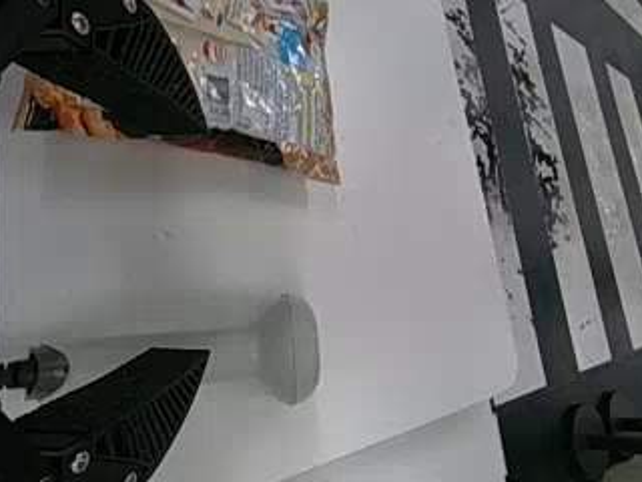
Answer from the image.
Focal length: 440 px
<question>How far is the spot at <37, 145> from me, looking through this camera?</question>
<answer>27 cm</answer>
<question>At what distance from the camera does the spot at <380, 43> appear?</question>
<answer>48 cm</answer>
<question>Tell me which of the spot at <536, 340> and the spot at <460, 169> is more distant from the lens.</question>
<answer>the spot at <536, 340></answer>
<question>Checking: how far is the spot at <604, 57> from my camera right now?</question>
<answer>345 cm</answer>
<question>In this picture, how far from the camera is the spot at <630, 370>?</question>
<answer>234 cm</answer>
<question>Depth estimate for the spot at <177, 336>, please.</question>
<answer>29 cm</answer>
<question>Taking depth into account, what's the distance between the spot at <604, 57> and the spot at <37, 145>?</question>
<answer>435 cm</answer>
